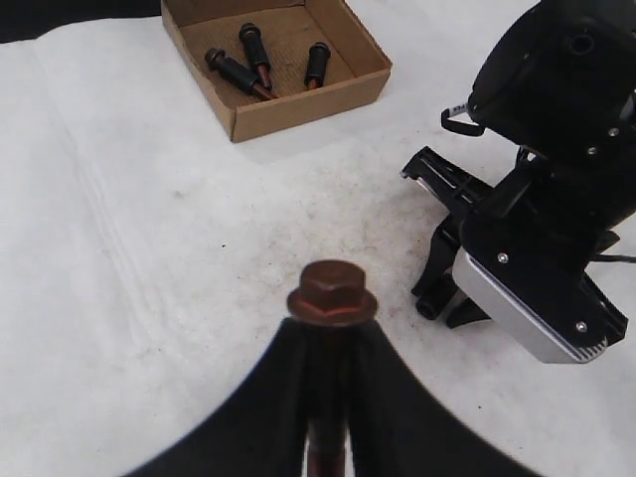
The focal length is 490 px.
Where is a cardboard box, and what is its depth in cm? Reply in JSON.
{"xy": [200, 25], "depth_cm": 47.1}
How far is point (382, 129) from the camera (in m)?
0.45
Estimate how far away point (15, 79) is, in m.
0.39
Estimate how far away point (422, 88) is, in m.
0.49
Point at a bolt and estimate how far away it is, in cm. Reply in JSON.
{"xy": [332, 297], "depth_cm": 10.3}
